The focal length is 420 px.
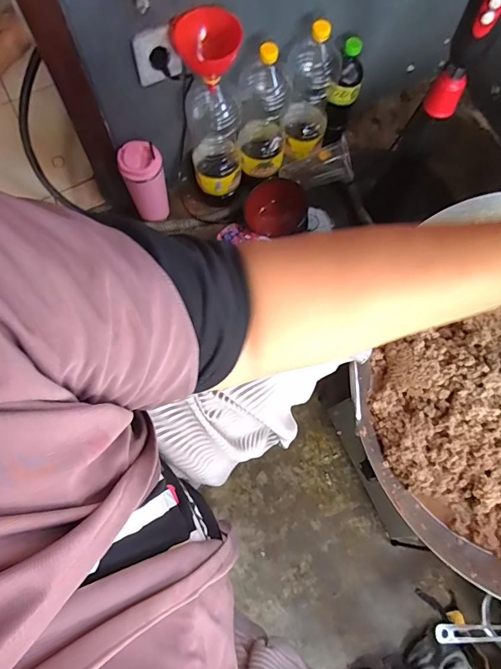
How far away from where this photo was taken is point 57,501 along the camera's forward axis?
16.6cm

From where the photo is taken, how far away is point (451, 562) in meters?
0.501

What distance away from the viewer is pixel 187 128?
89.6cm

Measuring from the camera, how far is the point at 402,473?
0.590 m

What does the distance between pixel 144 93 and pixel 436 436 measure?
29.94 inches

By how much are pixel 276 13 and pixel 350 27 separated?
0.213 metres

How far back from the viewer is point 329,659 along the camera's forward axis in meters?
0.686

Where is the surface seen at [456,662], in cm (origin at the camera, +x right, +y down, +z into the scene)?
(36.6, 58.5, 68.6)

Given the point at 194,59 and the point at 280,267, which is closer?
the point at 280,267

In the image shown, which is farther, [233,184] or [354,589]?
[233,184]

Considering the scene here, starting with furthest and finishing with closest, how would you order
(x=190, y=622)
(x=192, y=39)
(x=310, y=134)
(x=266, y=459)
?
(x=310, y=134), (x=266, y=459), (x=192, y=39), (x=190, y=622)

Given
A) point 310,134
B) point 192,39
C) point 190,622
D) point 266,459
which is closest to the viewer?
point 190,622

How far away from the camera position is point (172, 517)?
0.275m

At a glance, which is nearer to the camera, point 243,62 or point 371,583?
point 371,583

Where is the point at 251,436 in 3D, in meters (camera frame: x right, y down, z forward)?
(0.000, 0.110, 0.432)

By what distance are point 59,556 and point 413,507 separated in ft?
1.760

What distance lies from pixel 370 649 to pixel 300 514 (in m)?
0.267

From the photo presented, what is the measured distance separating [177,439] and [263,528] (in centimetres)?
51.3

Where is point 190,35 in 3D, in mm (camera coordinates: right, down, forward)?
(-96, -467, 718)

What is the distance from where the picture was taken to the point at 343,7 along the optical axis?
87.1cm

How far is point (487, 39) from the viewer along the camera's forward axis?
633mm

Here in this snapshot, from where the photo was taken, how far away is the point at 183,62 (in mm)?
733

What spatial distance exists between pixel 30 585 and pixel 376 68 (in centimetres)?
122.1
